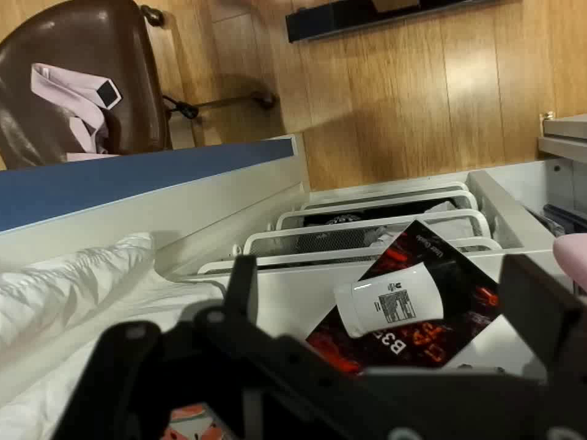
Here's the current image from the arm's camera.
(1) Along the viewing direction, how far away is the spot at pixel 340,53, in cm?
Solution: Along the camera's viewing axis, the spot at pixel 340,53 is 128.8cm out.
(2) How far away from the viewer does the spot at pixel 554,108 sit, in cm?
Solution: Measured from the camera, the spot at pixel 554,108 is 115.6cm away.
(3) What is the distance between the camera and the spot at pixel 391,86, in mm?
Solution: The camera sees the spot at pixel 391,86 at a depth of 1264mm.
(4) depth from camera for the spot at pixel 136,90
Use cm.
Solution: Measured from the camera, the spot at pixel 136,90 is 102.2cm away.
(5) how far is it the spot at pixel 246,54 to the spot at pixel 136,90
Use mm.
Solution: The actual distance between the spot at pixel 246,54 and the spot at pixel 136,90 is close to 470mm.
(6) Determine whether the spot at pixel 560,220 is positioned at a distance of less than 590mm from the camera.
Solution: No.
